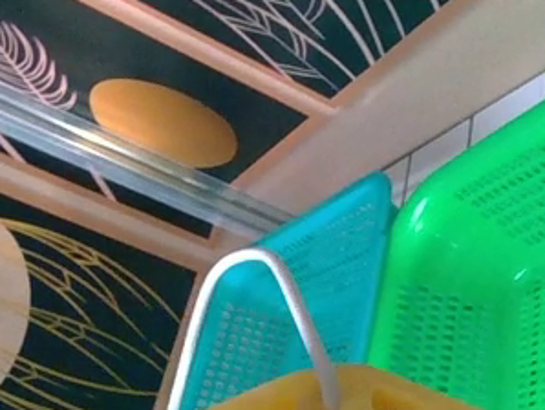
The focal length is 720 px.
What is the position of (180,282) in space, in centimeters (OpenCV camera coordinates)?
(-11.2, 9.4, 90.9)

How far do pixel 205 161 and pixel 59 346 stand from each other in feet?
0.878

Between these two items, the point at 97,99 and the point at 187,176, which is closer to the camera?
the point at 97,99

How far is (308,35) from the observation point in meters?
0.637

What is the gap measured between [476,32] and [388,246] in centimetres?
20.0

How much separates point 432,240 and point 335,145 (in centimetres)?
29.4

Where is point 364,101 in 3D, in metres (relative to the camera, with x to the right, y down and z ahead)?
(0.091, -0.102, 0.701)

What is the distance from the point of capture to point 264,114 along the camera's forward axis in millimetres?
769

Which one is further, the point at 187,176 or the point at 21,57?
the point at 187,176

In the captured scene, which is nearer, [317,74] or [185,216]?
[317,74]

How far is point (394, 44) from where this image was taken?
61.7 centimetres

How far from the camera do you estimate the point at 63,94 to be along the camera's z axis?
83.5 cm

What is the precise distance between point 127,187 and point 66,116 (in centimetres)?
11.4

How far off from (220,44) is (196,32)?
0.025 meters

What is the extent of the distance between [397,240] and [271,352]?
0.346 metres

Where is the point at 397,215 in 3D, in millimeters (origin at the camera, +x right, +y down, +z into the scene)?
(94, 7, 540)

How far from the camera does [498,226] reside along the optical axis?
1.636 ft

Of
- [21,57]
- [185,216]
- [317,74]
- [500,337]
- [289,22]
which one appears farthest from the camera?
[185,216]

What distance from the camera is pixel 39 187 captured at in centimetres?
86.8

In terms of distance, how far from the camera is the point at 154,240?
910mm

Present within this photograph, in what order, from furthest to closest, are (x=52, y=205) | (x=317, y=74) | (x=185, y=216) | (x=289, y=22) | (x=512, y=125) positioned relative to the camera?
(x=185, y=216) → (x=52, y=205) → (x=317, y=74) → (x=289, y=22) → (x=512, y=125)

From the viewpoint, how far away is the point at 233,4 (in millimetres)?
625

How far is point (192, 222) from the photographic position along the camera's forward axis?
3.077 feet
